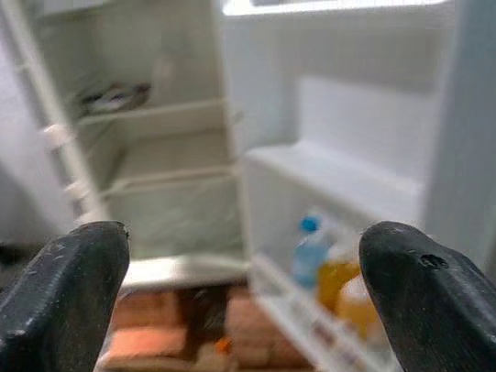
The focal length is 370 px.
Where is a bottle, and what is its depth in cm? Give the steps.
Pixel: (310, 252)
Edge pixels: (303, 286), (318, 216)
Apparent size = sqrt((318 - 303)^2 + (286 - 216)^2) = 72 px
Physical size ≈ 12.1 cm
Distance from the camera = focal length * physical size / apparent size = 370 * 12.1 / 72 = 62.2 cm
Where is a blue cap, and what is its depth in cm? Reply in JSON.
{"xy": [310, 224], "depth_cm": 59.3}
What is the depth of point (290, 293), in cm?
64.2
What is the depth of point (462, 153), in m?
0.30
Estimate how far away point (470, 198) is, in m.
0.33
